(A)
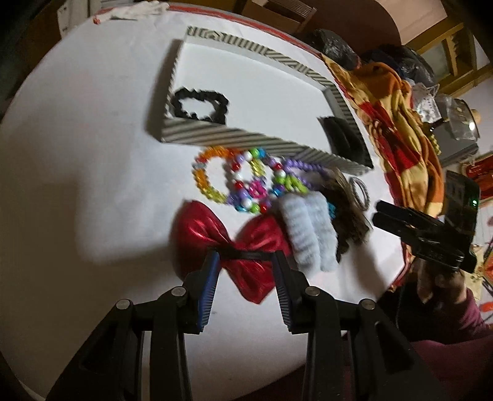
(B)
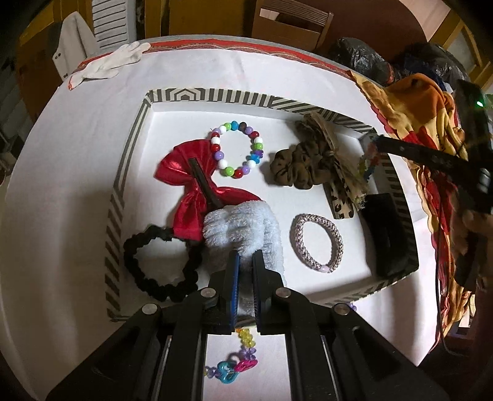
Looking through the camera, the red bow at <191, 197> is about 15.1 cm away.
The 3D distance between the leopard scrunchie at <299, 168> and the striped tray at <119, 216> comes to 16.7 cm.
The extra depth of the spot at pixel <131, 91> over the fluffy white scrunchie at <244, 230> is 8.3 cm.
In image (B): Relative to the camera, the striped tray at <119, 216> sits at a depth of 12.5 cm.
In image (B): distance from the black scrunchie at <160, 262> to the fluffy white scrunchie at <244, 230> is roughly 7.8 cm
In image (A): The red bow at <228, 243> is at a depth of 14.9 cm.
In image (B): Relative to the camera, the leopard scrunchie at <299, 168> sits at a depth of 17.7 cm.
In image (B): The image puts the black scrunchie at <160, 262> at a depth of 14.0 cm.
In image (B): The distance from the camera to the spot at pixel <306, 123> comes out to 21.6 cm.
